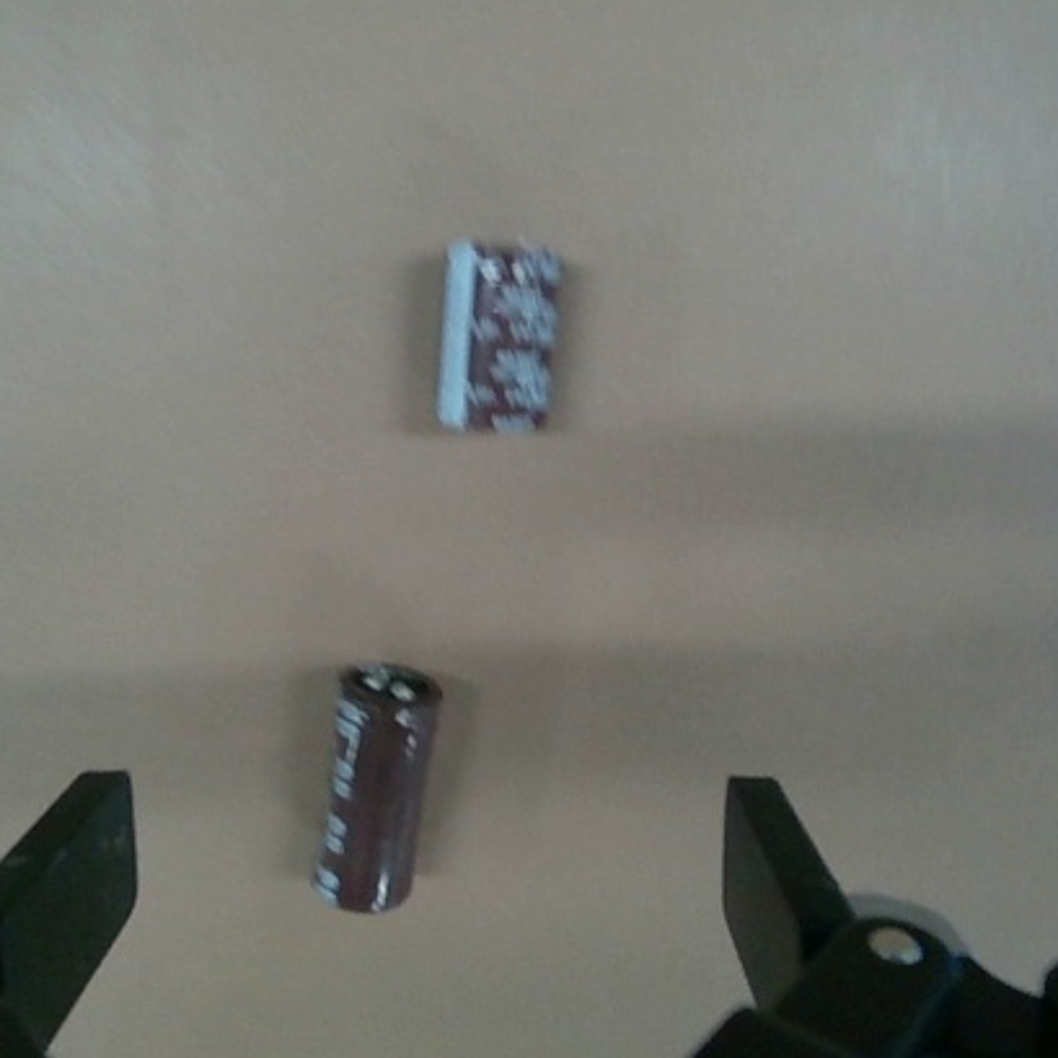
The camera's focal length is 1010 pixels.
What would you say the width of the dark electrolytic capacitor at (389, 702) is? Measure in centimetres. About 2.5 cm.
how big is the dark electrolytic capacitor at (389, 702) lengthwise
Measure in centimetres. 6.7 cm end to end.
